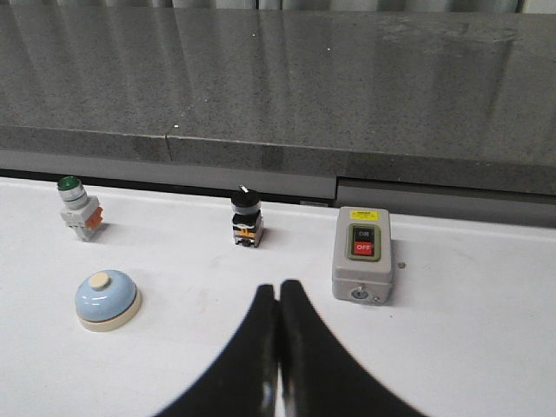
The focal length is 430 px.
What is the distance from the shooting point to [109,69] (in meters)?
0.735

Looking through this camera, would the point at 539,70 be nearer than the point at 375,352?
No

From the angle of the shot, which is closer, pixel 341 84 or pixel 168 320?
pixel 168 320

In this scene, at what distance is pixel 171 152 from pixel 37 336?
10.17 inches

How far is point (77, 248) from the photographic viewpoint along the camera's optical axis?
1.732ft

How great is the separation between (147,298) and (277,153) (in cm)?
22.6

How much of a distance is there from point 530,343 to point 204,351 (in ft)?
1.010

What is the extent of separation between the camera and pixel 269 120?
1.884 feet

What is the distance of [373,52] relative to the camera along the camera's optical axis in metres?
0.770

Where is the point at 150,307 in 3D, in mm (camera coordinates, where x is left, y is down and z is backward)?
(132, 115, -454)

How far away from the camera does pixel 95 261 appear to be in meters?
0.508

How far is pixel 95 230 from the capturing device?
0.551 m

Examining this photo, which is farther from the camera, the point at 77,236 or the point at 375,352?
the point at 77,236

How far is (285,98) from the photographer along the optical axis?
0.628m

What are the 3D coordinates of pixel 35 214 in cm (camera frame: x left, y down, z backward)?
(32.3, 2.1, -58.2)

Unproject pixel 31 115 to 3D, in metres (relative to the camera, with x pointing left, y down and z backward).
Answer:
(0.341, -0.117, -0.604)

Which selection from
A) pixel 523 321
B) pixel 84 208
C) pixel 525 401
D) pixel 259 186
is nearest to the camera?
pixel 525 401

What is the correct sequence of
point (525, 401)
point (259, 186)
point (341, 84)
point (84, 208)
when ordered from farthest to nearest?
point (341, 84) > point (259, 186) > point (84, 208) > point (525, 401)

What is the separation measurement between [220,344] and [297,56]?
53.3cm

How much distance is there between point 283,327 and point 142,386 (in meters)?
0.350

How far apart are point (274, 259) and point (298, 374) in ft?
1.423

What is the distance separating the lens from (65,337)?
42.7 cm

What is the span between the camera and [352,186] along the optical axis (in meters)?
0.558
